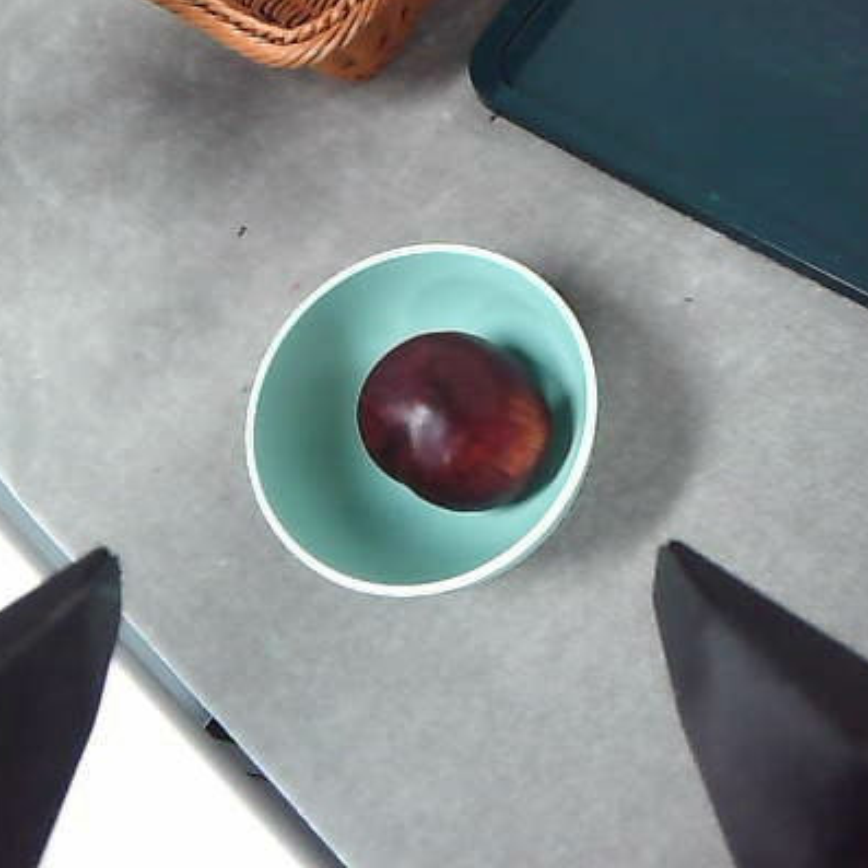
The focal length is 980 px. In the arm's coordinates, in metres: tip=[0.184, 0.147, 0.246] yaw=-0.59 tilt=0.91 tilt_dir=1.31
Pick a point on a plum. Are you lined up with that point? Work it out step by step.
Plum: pixel (453, 418)
Going straight down, the gripper lands at: (656, 739)
Gap right in the image ≈ -0.043 m
Gap up in the image ≈ 0.089 m
Image right, in the arm's axes = (cos(yaw), sin(yaw)) = (cos(-0.59), sin(-0.59)) = (0.831, -0.556)
Image up, in the arm's axes = (-sin(yaw), cos(yaw)) = (0.556, 0.831)
Move = gap right · image right + gap up · image up = -0.043 · (0.831, -0.556) + 0.089 · (0.556, 0.831) = (0.014, 0.098) m
New position = tip + move = (0.184, 0.147) + (0.014, 0.098) = (0.198, 0.245) m
Distance to move = √(0.014² + 0.098²) = 0.099 m
Lined up (within 0.02 m)? 0.099 ≥ 0.02, so no
